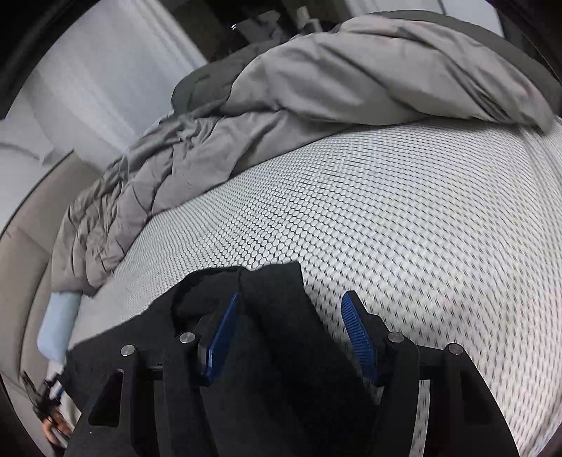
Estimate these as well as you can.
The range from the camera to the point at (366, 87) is 269 millimetres.
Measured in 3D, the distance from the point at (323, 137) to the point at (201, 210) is 291 millimetres.
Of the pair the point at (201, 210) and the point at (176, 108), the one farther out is the point at (176, 108).
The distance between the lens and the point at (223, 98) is 432 millimetres.
